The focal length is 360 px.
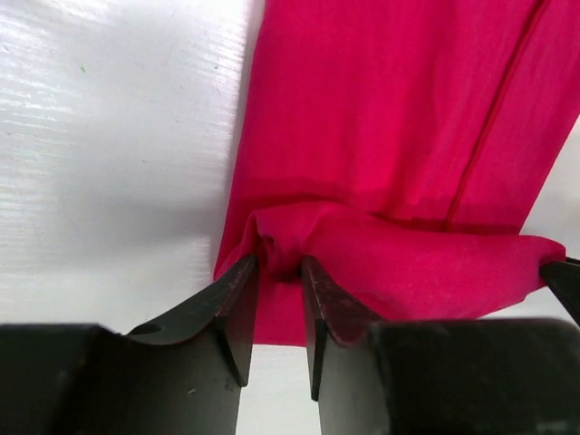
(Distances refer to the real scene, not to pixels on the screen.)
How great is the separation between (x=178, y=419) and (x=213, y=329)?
19mm

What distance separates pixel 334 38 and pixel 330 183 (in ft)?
0.204

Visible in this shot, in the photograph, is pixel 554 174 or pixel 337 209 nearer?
pixel 337 209

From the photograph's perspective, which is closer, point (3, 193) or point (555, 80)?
point (3, 193)

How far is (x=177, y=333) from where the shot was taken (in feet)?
0.228

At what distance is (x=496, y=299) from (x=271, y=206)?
5.70 inches

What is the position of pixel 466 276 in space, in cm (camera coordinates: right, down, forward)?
(9.4, 2.9, 19.1)

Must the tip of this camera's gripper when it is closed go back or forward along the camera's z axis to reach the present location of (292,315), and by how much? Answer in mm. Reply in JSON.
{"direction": "forward", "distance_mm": 22}

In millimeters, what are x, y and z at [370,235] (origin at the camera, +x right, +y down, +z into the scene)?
(36, 6, 167)

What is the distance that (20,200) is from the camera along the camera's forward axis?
0.128 m

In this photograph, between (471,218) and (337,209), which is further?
(471,218)

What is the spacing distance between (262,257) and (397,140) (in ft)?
0.286

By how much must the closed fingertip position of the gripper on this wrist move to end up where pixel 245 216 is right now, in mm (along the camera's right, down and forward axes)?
(-16, -19, 12)

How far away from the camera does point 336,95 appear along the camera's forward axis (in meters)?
0.153

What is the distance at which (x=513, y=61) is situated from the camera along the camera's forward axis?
0.184 meters

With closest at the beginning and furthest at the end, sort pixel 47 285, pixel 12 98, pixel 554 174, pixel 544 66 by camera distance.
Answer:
pixel 12 98
pixel 47 285
pixel 544 66
pixel 554 174

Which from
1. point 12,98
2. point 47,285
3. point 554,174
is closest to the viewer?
point 12,98

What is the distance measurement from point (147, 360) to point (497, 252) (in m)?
0.209

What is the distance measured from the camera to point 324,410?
0.069m

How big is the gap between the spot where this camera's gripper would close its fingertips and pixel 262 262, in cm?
0.9

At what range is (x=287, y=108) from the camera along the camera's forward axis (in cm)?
14.8

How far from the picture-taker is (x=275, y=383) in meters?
0.222

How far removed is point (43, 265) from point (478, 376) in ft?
0.522

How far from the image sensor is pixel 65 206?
0.443 ft

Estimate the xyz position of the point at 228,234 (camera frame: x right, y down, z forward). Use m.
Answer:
(-0.029, 0.005, 0.164)

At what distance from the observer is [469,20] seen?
0.160 meters

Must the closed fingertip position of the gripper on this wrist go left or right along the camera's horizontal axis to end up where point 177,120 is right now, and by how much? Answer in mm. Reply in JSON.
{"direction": "left", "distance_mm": 39}
